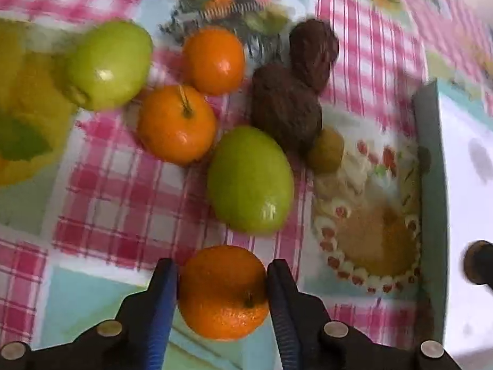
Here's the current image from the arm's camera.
width of the green fruit located at (249, 177)?
1: 3.7 centimeters
2: 7.8 centimeters
1
How much is the width of the tangerine located at (175, 129)?
1: 3.4 centimeters
2: 6.0 centimeters
1
Straight-line distance, the tangerine located at (175, 129) to the green fruit located at (249, 177)?
1: 7.5 centimeters
2: 1.8 centimeters
3: 3.6 centimeters
4: 0.9 centimeters
3
Need the farther of the tangerine located at (175, 129) and the orange located at (223, 302) from the camera.
1: the tangerine
2: the orange
1
